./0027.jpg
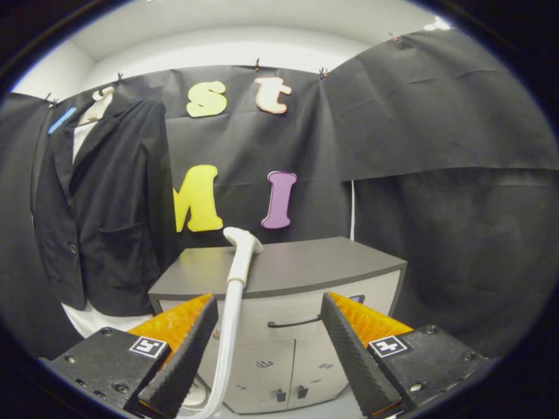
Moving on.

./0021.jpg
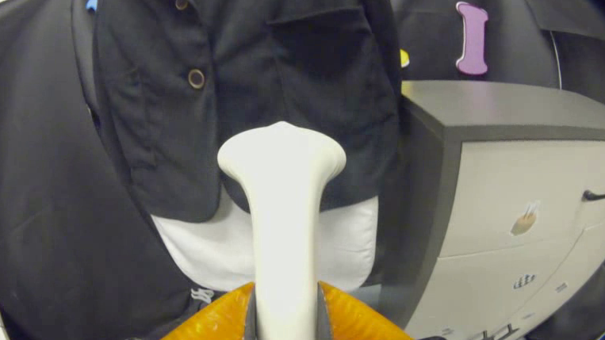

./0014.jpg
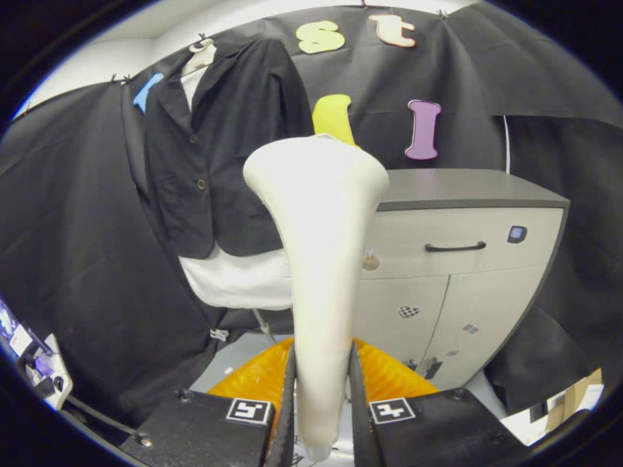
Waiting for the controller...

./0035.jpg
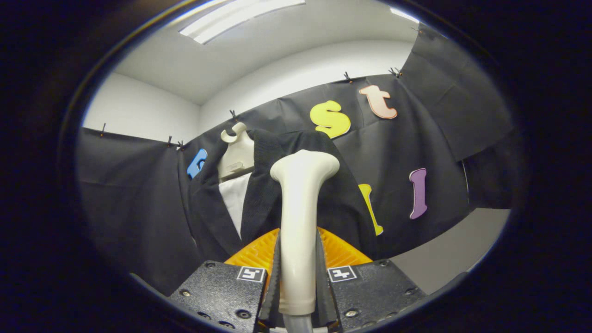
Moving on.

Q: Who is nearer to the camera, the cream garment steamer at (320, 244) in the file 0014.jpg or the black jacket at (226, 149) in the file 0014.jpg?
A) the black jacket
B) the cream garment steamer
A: B
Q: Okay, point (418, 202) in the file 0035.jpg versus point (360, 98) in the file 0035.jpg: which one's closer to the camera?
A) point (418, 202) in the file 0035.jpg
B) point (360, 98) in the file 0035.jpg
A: A
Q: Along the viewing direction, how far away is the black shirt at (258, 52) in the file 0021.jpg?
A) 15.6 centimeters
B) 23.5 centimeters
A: B
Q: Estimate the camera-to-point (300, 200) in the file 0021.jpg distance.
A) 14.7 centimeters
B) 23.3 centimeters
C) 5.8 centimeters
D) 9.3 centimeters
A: A
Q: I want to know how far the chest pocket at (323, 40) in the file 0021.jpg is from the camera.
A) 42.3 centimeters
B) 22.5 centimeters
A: B
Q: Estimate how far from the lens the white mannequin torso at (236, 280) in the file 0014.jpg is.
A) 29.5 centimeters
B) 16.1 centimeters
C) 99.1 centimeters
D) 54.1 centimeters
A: D
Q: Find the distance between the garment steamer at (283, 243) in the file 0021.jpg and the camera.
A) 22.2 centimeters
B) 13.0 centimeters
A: B
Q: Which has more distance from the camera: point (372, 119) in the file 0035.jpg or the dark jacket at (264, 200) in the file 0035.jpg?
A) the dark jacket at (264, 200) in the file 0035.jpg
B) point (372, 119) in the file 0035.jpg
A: B
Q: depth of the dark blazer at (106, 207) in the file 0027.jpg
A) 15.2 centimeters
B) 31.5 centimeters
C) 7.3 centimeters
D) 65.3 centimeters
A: B
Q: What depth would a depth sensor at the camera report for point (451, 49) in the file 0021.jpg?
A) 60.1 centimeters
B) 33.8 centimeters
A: A
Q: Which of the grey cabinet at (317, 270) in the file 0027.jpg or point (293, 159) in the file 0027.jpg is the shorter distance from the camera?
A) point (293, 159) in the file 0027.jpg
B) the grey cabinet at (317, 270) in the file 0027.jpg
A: B
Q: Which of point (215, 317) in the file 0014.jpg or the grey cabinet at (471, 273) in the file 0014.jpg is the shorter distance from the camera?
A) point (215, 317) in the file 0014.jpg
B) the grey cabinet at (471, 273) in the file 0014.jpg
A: B
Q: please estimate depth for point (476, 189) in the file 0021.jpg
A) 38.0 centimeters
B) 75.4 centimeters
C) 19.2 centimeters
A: C
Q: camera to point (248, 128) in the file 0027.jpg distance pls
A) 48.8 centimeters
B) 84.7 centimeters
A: B
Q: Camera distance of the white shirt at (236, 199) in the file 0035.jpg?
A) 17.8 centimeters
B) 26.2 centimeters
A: B
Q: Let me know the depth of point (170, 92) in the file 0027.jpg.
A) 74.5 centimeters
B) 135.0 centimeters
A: A
